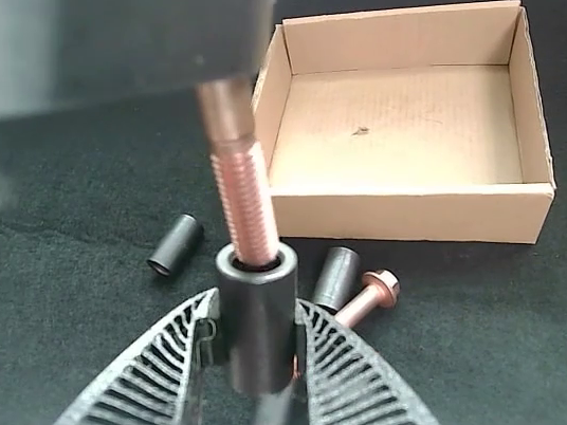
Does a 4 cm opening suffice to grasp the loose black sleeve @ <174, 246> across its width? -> yes
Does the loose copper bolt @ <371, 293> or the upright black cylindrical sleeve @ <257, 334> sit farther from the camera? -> the loose copper bolt
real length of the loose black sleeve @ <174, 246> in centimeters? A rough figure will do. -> about 4 cm
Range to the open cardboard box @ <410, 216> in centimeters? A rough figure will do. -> about 26 cm
